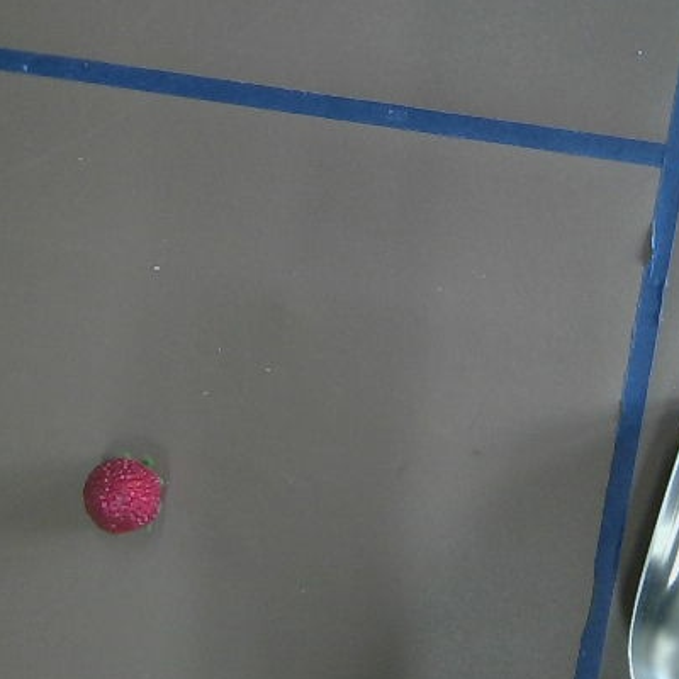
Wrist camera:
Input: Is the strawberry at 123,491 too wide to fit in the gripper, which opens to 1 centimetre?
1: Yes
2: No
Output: 1
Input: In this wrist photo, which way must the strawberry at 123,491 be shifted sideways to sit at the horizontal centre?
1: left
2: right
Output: 2
